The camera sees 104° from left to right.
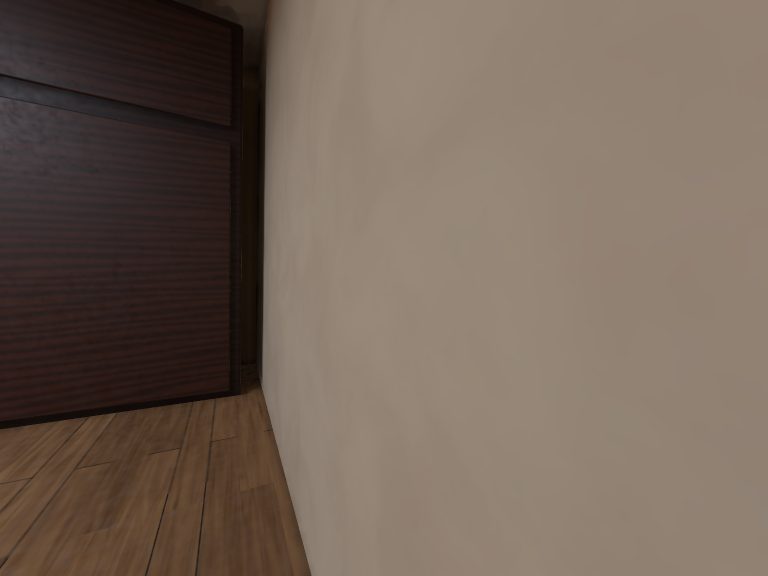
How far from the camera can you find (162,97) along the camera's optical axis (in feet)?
5.957

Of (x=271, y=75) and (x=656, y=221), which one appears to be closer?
(x=656, y=221)

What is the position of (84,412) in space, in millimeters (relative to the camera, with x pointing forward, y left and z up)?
(1769, 1772, -737)

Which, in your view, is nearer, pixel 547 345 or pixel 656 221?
pixel 656 221

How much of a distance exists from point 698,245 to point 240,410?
2.224 metres

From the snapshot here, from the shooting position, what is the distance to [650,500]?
0.587 feet

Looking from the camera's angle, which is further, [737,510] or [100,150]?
[100,150]

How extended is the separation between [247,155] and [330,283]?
2.549m

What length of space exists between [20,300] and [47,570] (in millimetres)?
1409

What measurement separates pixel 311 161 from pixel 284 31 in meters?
0.987

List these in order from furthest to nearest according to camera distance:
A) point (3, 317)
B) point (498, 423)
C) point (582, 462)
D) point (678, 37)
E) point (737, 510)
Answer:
point (3, 317), point (498, 423), point (582, 462), point (678, 37), point (737, 510)

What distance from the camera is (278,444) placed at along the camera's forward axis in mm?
1517

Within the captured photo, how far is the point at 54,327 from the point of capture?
166.5 centimetres

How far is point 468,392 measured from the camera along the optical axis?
31.5cm

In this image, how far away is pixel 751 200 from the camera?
14.5 centimetres

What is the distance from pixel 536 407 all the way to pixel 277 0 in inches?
90.26

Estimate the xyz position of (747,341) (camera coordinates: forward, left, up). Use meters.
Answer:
(0.146, -0.177, -0.026)

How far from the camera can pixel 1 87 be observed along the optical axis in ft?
5.045

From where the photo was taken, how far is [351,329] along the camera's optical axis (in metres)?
0.619

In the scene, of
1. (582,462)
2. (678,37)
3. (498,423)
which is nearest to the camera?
(678,37)

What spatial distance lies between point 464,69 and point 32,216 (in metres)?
2.347

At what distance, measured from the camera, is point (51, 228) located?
1.634 meters

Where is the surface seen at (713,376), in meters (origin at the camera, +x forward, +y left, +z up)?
(0.156, -0.172, -0.046)
